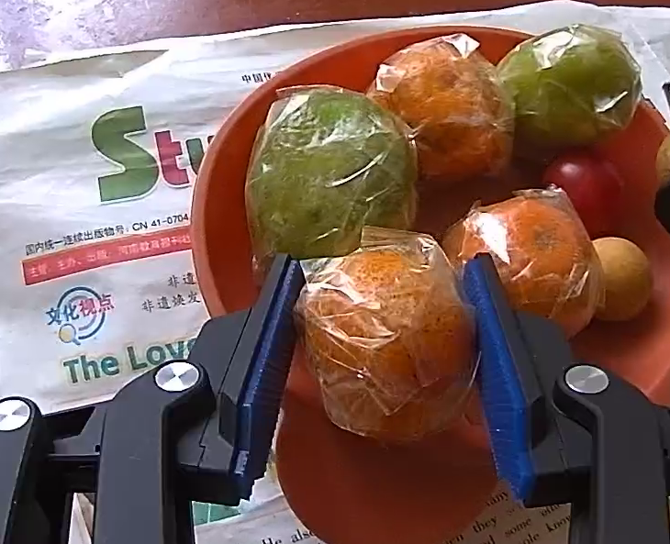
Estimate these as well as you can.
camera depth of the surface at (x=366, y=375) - 9.7 cm
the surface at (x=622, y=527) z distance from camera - 5.5 cm
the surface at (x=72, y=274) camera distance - 14.6 cm
